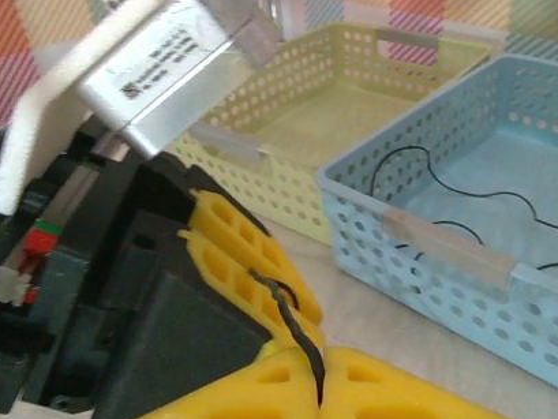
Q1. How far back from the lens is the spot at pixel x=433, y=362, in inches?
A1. The camera is 12.9 inches from the spot at pixel x=433, y=362.

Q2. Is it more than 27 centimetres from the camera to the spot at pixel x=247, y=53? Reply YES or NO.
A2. NO

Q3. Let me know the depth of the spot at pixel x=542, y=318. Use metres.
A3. Depth: 0.278 metres.

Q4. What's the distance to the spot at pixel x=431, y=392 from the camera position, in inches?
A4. About 2.9 inches.

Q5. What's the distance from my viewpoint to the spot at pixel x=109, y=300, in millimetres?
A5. Its depth is about 144 millimetres.

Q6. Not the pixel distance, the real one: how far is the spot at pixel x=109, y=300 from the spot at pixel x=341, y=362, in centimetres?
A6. Close to 8.0 centimetres.

